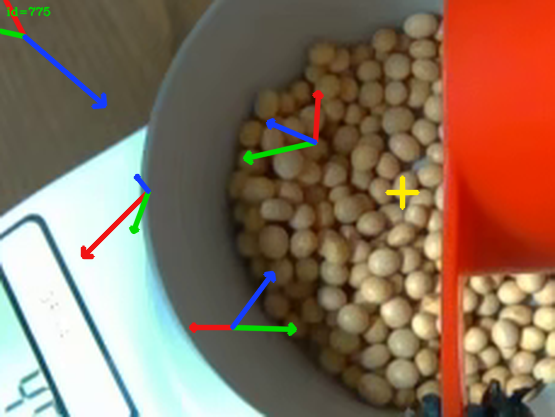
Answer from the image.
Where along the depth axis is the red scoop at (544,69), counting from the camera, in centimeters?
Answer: 10.3
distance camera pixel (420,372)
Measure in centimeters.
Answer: 17.3
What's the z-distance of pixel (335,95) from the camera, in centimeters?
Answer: 19.3
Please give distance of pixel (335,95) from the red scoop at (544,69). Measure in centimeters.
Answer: 9.2
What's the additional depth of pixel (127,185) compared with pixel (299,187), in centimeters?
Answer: 5.0
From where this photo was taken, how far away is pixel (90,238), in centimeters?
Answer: 23.5
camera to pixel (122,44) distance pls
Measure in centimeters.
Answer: 27.8
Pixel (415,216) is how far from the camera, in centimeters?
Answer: 17.9
